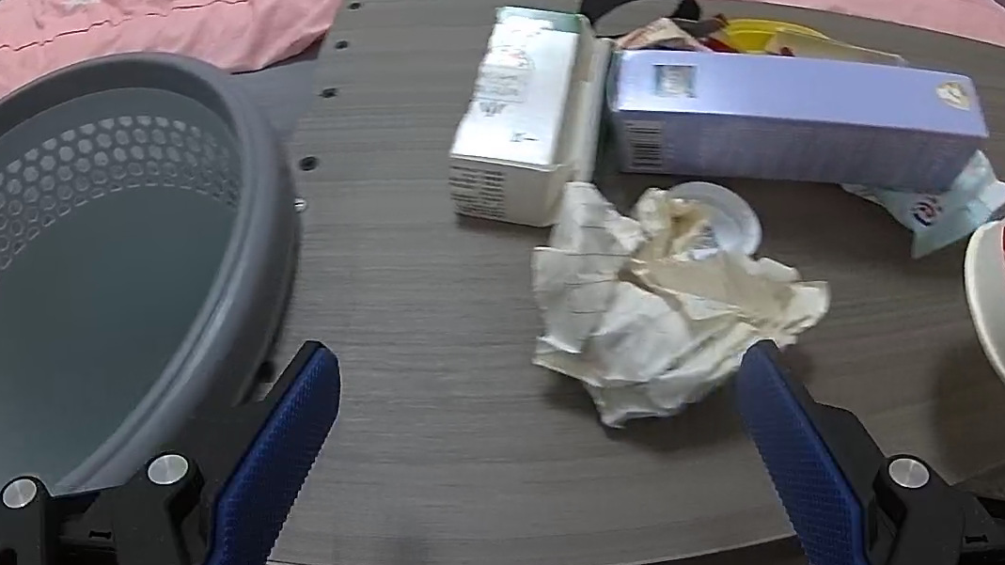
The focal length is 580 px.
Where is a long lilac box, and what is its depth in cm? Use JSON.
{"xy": [791, 125], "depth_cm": 19.5}
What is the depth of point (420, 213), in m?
0.22
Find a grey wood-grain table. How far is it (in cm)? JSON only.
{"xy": [443, 416], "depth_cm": 17.0}
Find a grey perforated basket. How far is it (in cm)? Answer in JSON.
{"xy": [57, 266], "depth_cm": 28.0}
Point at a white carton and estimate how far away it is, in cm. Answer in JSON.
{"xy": [513, 125], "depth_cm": 20.9}
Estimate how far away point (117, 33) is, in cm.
48.8
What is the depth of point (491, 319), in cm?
19.3
